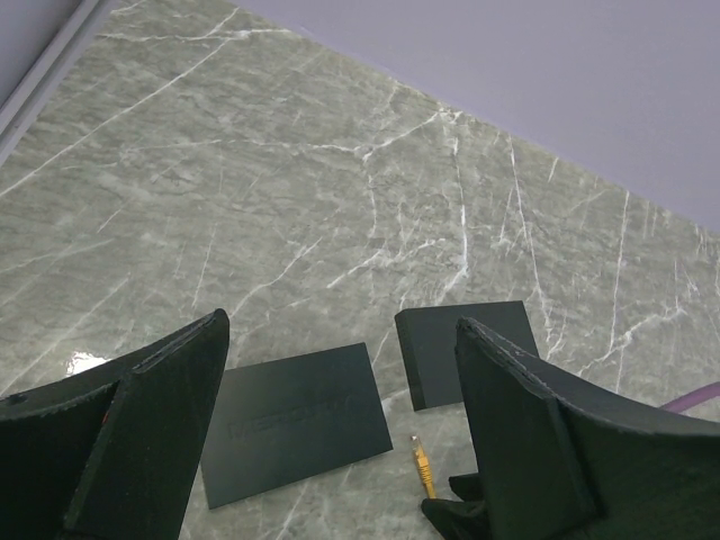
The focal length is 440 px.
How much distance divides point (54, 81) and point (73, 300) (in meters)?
0.230

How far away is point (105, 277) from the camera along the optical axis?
1.240 ft

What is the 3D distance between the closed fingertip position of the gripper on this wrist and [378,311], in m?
0.318

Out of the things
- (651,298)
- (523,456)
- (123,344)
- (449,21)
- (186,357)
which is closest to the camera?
(523,456)

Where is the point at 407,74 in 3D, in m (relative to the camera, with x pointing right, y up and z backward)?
(0.069, 0.276, -0.612)

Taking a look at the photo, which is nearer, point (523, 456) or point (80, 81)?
point (523, 456)

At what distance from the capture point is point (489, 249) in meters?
0.559

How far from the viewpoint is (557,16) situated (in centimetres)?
51.1

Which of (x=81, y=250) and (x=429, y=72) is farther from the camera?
(x=429, y=72)

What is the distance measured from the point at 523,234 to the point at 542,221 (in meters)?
0.049

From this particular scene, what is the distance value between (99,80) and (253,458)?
402 millimetres

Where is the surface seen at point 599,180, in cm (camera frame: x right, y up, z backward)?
(38.9, 14.9, -70.6)

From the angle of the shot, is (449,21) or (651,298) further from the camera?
(651,298)

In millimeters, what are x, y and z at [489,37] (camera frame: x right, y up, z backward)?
(165, 295, -548)

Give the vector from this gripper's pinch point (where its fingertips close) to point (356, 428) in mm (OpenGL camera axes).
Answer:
(4, -118, -235)

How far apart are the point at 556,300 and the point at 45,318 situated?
1.815 ft

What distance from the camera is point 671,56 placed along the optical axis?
52.9cm

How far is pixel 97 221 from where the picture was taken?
0.393 meters

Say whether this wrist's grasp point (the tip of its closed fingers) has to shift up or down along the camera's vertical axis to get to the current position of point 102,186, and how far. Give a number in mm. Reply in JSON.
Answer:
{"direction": "up", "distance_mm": 99}

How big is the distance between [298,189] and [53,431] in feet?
1.432

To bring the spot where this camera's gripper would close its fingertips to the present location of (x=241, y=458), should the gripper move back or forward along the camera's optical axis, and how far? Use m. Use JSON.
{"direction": "forward", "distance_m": 0.193}

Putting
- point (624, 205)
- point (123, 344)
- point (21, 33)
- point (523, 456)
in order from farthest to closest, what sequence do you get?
point (624, 205), point (21, 33), point (123, 344), point (523, 456)

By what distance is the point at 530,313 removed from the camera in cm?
54.4

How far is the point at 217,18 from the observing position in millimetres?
536

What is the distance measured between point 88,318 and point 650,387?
655 millimetres

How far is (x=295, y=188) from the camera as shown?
485 mm

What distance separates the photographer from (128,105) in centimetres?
44.8
